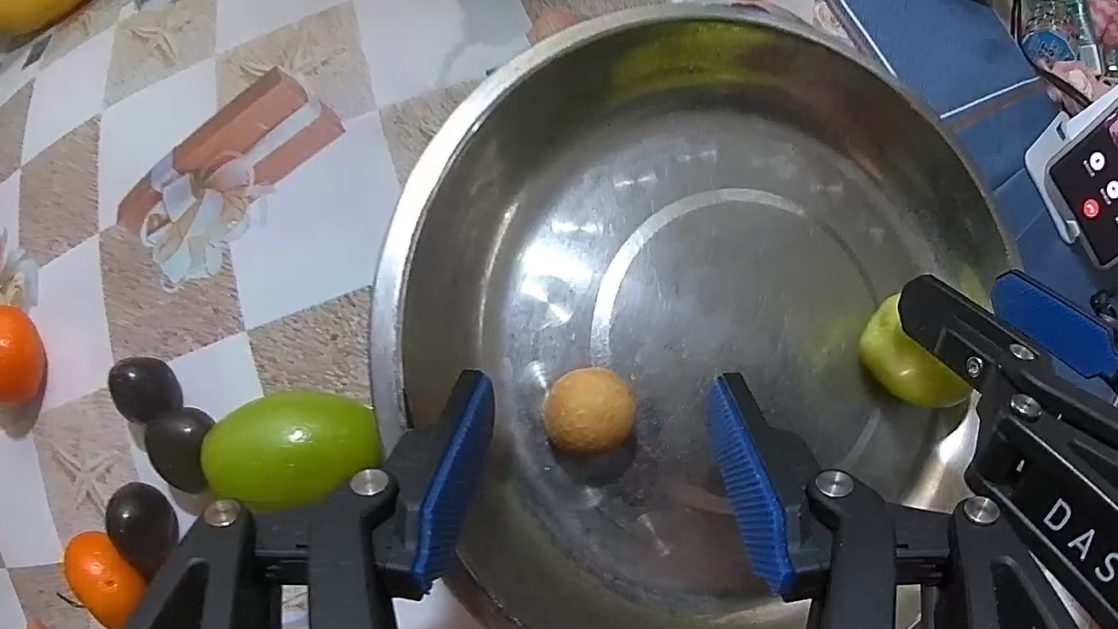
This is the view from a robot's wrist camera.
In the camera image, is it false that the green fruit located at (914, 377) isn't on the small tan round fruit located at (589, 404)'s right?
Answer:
Yes.
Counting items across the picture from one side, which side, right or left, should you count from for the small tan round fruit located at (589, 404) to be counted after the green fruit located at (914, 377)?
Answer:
Right.
